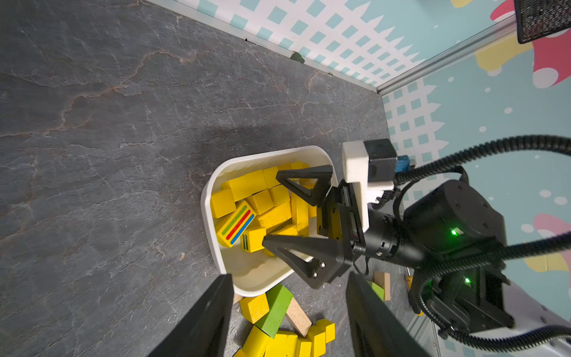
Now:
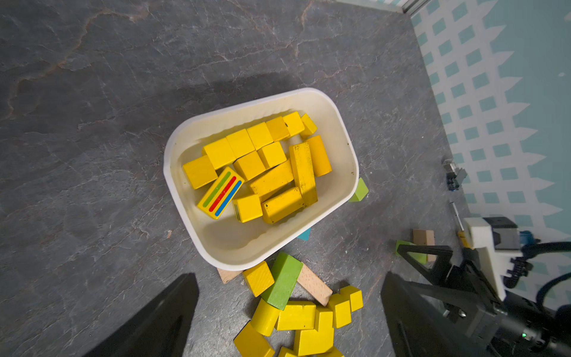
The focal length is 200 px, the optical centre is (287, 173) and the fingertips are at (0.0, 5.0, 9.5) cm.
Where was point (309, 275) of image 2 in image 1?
[295, 306]
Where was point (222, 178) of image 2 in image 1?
[240, 210]
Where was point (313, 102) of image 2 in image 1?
[315, 156]
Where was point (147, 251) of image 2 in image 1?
[160, 271]
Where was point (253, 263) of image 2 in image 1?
[261, 291]
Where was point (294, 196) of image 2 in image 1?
[292, 232]
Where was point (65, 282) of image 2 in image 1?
[78, 298]
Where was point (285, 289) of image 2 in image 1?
[277, 317]
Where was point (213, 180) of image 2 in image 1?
[232, 211]
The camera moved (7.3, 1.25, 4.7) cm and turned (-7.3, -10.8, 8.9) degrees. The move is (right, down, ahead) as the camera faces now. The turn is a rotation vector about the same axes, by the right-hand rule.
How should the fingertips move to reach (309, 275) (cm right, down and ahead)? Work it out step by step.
Same point in image 1: (295, 306)
Lens distortion: small
Corrected for the turn = (295, 306) rotated by (7.3, 10.8, -8.9) degrees = (349, 270)
Parallax in x = 349 − 309 = 40 px
Pixels from centre = 349 − 287 = 62 px
Depth = (focal length × move right − pixels from centre × move ahead) / parallax = (200 × 7.3 − 62 × 4.7) / 40 = (1460 − 291.4) / 40 = 1168.6 / 40 = 29.2 cm
Right of the camera ≈ 3.1 cm
Down from the camera ≈ 14.1 cm
From the fingertips = (right, down, depth) − fingertips = (3.1, 14.1, 29.2) − (0.0, 5.0, 9.5) = (3.1, 9.1, 19.7) cm
Between the fingers? no
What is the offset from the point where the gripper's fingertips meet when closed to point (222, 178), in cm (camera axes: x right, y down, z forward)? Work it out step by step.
Same point in image 1: (240, 210)
Lens distortion: small
Corrected for the turn = (240, 210) rotated by (7.3, 10.8, -8.9) degrees = (283, 187)
Parallax in x = 283 − 222 = 61 px
Pixels from centre = 283 − 287 = -4 px
Depth = (focal length × move right − pixels from centre × move ahead) / parallax = (200 × 7.3 − (-4) × 4.7) / 61 = (1460 − (-18.8)) / 61 = 1478.8 / 61 = 24.2 cm
Right of the camera = (x − centre x) × depth / focal length = (222 − 287) × 24.2 / 200 = -7.9 cm
Down from the camera = (y − centre y) × depth / focal length = (178 − 173) × 24.2 / 200 = 0.6 cm
From the fingertips = (right, down, depth) − fingertips = (-7.9, 0.6, 24.2) − (0.0, 5.0, 9.5) = (-7.9, -4.4, 14.7) cm
Between the fingers? no
